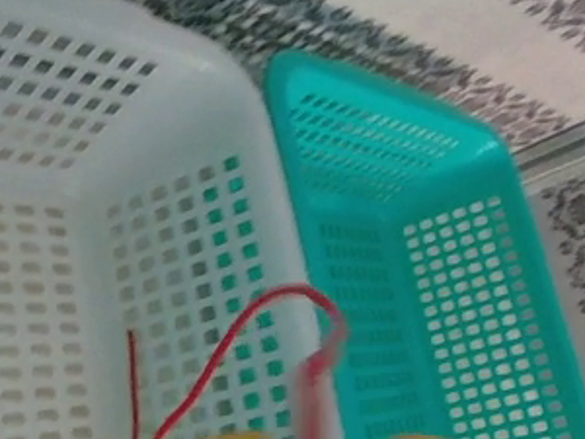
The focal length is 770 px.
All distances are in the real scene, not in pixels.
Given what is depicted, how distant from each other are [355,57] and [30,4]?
27.6 cm

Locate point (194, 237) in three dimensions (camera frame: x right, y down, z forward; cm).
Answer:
(-4.5, 0.8, 35.5)

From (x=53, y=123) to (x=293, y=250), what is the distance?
4.73 inches

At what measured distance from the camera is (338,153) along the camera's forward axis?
1.612ft

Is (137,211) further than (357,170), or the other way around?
(357,170)

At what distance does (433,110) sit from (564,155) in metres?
0.300

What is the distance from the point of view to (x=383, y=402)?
0.515m

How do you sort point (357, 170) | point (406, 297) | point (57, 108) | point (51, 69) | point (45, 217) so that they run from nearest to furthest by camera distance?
point (51, 69)
point (57, 108)
point (45, 217)
point (357, 170)
point (406, 297)

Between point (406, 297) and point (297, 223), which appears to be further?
point (406, 297)

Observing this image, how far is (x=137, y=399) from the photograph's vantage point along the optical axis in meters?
0.353

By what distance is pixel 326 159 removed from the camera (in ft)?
1.608

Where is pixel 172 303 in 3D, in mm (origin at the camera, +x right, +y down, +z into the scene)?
(-55, 38, 356)

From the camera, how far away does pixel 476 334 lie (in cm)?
54.6

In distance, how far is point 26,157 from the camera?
0.355 metres

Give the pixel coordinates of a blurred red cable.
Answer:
[225,352]

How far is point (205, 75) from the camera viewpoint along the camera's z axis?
344mm

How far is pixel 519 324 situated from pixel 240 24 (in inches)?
10.96

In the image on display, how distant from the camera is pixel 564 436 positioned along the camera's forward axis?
506 millimetres
